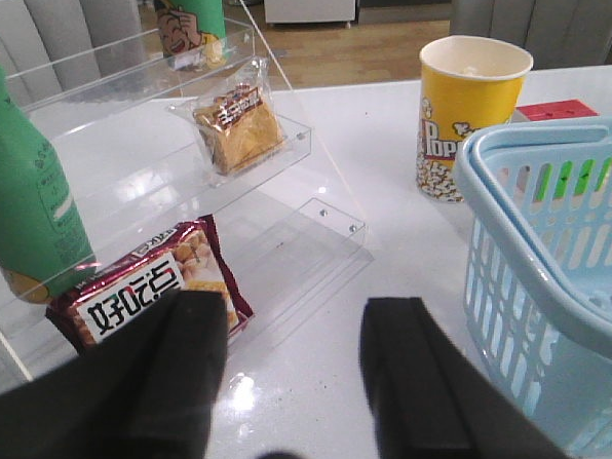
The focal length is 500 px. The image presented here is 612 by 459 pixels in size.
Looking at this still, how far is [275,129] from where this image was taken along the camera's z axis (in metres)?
0.52

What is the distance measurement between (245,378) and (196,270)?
11.2 cm

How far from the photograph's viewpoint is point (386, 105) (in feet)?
2.78

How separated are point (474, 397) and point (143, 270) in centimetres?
34.2

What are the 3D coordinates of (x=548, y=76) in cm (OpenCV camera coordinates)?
(44.3, -27.9, 92.2)

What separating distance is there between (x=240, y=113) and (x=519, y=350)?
0.32 m

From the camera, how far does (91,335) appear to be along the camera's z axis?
36.7 cm

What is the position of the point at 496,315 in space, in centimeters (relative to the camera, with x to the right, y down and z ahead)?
(15.4, 6.9, 41.4)

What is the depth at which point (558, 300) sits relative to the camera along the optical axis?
0.923 feet

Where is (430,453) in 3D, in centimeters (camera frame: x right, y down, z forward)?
(1.6, 3.0, 6.8)

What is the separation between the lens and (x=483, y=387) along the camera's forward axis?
8.4 centimetres

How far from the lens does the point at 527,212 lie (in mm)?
461

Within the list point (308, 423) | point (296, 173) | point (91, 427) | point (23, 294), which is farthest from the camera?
point (296, 173)

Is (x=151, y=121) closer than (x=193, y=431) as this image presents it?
No

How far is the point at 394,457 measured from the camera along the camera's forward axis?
0.07 m

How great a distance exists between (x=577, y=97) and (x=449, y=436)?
3.070 ft

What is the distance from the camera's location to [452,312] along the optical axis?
1.675ft

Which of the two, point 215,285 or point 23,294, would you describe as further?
point 215,285

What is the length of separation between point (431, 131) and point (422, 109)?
0.03 meters

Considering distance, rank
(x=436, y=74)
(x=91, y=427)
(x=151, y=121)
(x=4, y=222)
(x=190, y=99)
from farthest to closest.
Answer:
(x=151, y=121)
(x=436, y=74)
(x=190, y=99)
(x=4, y=222)
(x=91, y=427)

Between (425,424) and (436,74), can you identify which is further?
(436,74)

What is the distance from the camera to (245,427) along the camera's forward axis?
42.2 cm
